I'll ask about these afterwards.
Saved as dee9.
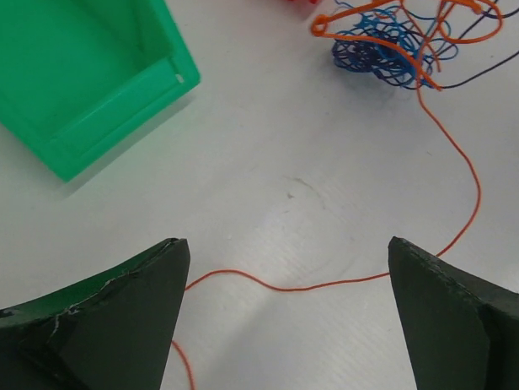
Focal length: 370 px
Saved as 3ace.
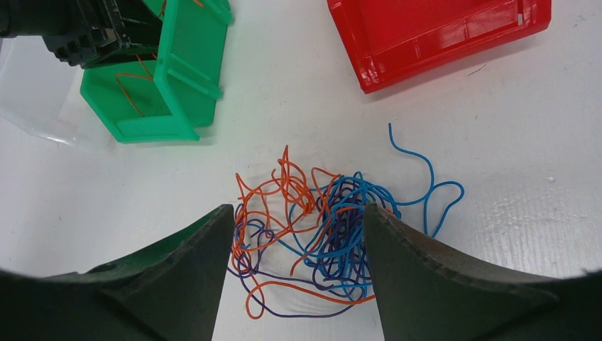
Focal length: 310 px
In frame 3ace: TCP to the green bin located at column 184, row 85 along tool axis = 16.1 cm.
